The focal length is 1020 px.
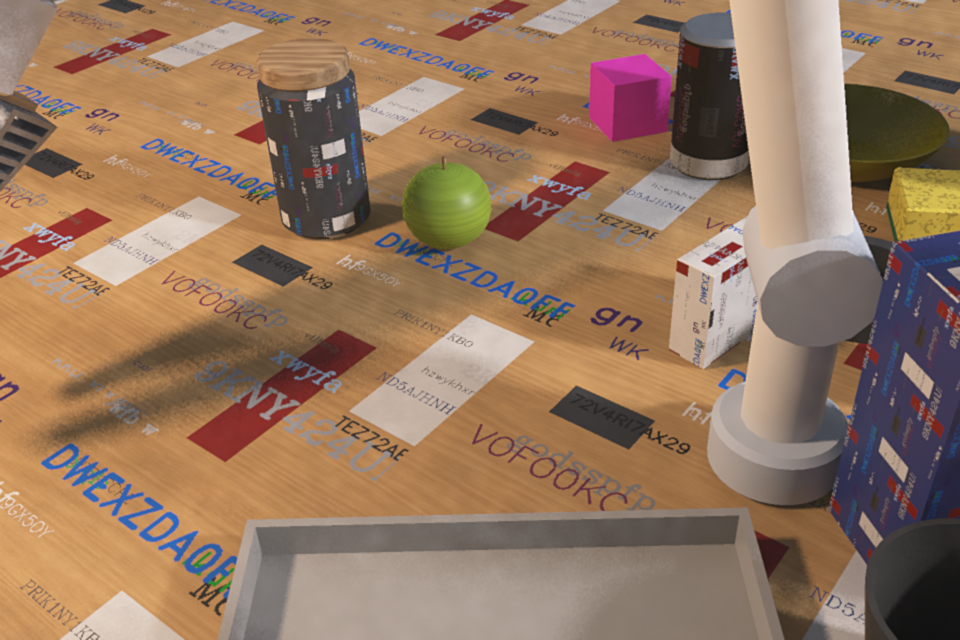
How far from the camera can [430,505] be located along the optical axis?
22.46 inches

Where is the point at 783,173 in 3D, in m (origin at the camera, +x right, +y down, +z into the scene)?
(0.136, -0.066, 0.455)

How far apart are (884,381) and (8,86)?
0.470m

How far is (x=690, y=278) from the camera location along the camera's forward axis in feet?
2.060

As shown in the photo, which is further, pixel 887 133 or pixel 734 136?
pixel 887 133

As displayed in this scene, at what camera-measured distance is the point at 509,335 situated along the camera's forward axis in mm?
692

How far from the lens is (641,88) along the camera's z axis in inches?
35.08

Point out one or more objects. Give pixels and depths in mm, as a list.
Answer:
- jar (314,137): 742 mm
- can (708,102): 808 mm

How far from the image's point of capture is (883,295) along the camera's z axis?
1.531 feet

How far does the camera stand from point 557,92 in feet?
3.292

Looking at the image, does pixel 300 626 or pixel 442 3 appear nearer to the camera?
pixel 300 626

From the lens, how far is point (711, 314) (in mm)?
630

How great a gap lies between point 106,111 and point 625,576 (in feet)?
2.433

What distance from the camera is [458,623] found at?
1.649 ft

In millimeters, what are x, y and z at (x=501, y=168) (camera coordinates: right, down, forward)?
(19, -131, 883)

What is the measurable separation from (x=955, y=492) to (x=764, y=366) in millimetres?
110

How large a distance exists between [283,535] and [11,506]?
0.173 metres
